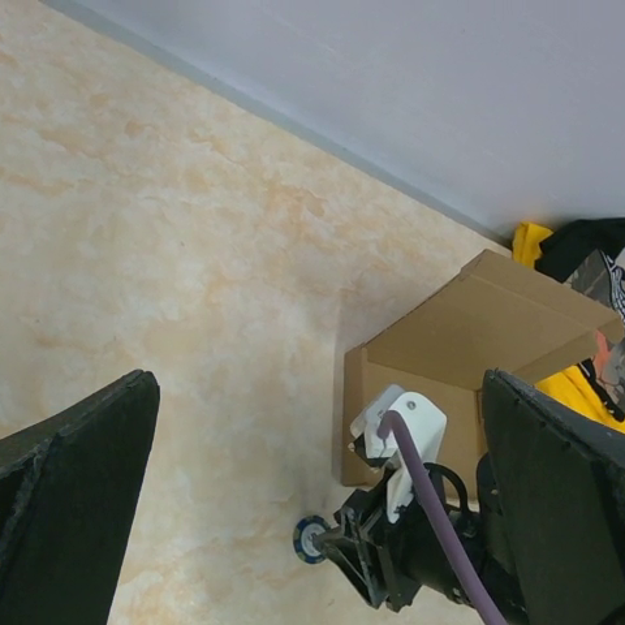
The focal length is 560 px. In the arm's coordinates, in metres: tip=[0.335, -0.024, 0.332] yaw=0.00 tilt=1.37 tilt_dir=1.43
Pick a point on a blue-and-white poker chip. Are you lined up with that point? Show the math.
Blue-and-white poker chip: pixel (310, 527)
Spot straight below the gripper: (70, 510)
Error right in the picture ≈ 0.200 m
Error up in the picture ≈ -0.001 m
Picture right, in the arm's axes = (cos(yaw), sin(yaw)) = (cos(0.00), sin(0.00)) = (1.000, 0.000)
Picture up, in the arm's axes = (-sin(yaw), cos(yaw)) = (0.000, 1.000)
Move = error right × picture right + error up × picture up = 0.200 × (1.000, 0.000) + (-0.001) × (0.000, 1.000) = (0.200, -0.001) m
Target = tip + move = (0.335, -0.024) + (0.200, -0.001) = (0.535, -0.025) m
Length of the move = √(0.200² + (-0.001)²) = 0.200 m
Lined up (within 0.02 m)? 0.200 ≥ 0.02, so no
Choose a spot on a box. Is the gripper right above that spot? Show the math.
Box: pixel (505, 319)
Spot straight below the gripper: (70, 510)
Error right in the picture ≈ 0.331 m
Error up in the picture ≈ 0.179 m
Picture right, in the arm's axes = (cos(yaw), sin(yaw)) = (cos(0.00), sin(0.00)) = (1.000, 0.000)
Picture up, in the arm's axes = (-sin(yaw), cos(yaw)) = (0.000, 1.000)
Move = error right × picture right + error up × picture up = 0.331 × (1.000, 0.000) + 0.179 × (0.000, 1.000) = (0.331, 0.179) m
Target = tip + move = (0.335, -0.024) + (0.331, 0.179) = (0.666, 0.155) m
Length of the move = √(0.331² + 0.179²) = 0.376 m
Lined up (within 0.02 m)? 0.376 ≥ 0.02, so no
